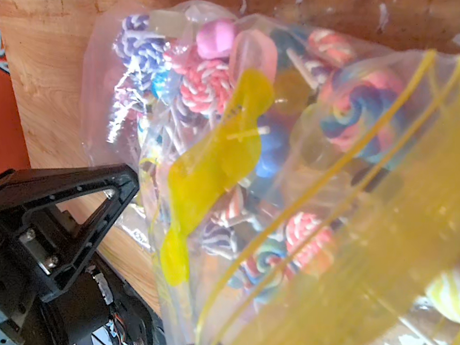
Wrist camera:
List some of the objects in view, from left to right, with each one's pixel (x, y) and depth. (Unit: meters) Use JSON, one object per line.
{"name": "colorful swirl lollipop", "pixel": [142, 51], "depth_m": 0.188}
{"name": "colorful swirl lollipop", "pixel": [206, 89], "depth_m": 0.158}

